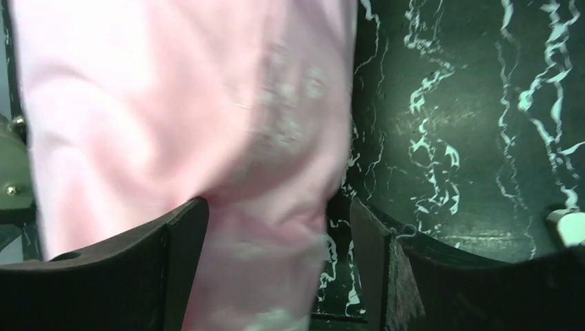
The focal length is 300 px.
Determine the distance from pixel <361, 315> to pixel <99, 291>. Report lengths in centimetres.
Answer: 38 centimetres
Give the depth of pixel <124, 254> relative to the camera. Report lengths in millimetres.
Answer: 77 millimetres
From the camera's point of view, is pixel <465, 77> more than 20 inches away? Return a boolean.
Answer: false
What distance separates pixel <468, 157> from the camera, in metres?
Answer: 0.33 metres
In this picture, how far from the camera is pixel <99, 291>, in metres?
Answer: 0.06 metres
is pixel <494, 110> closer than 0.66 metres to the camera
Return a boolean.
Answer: true
